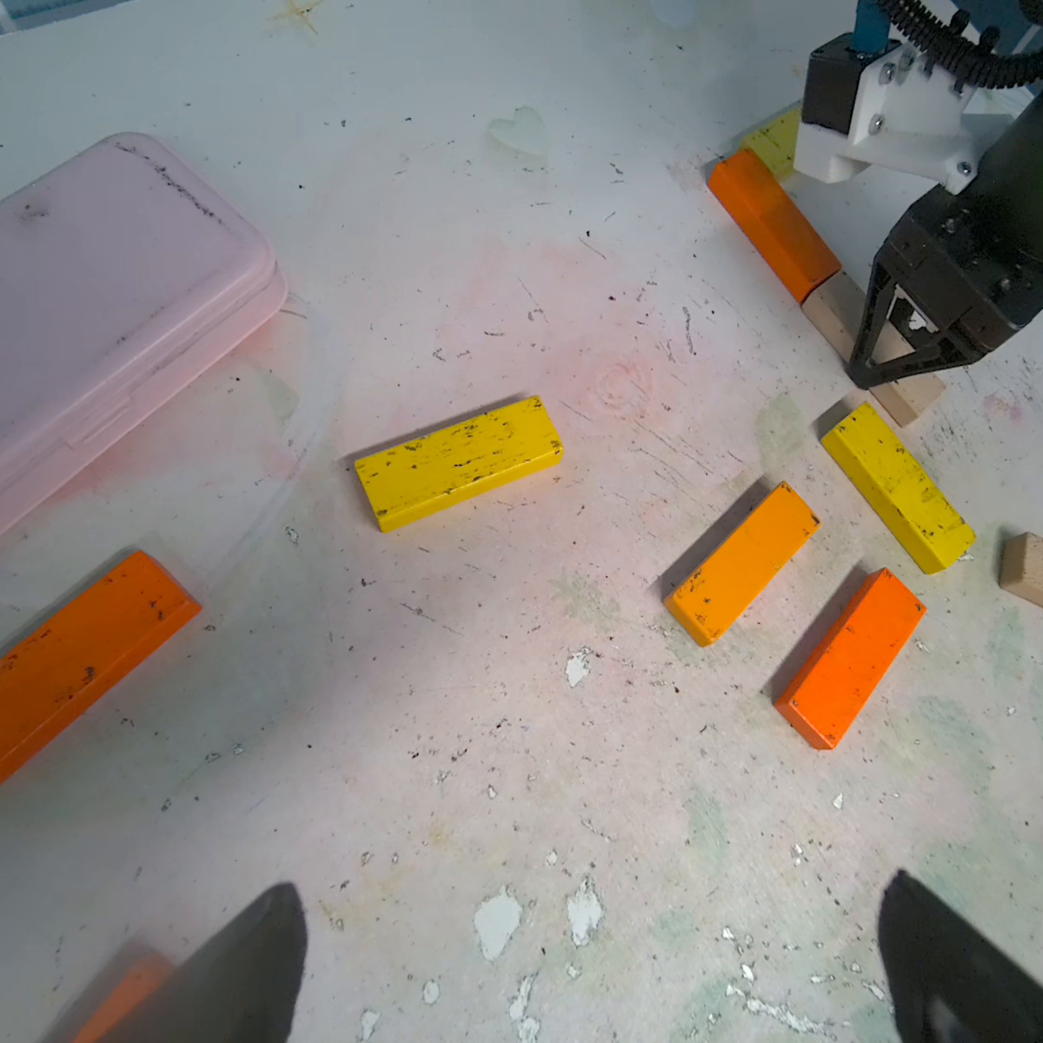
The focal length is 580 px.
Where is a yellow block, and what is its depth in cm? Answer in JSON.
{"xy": [480, 454], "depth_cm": 26.3}
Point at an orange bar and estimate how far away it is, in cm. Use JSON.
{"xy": [45, 682], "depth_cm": 21.0}
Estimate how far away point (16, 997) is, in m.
0.197
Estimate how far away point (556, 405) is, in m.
0.291
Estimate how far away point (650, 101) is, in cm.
35.4
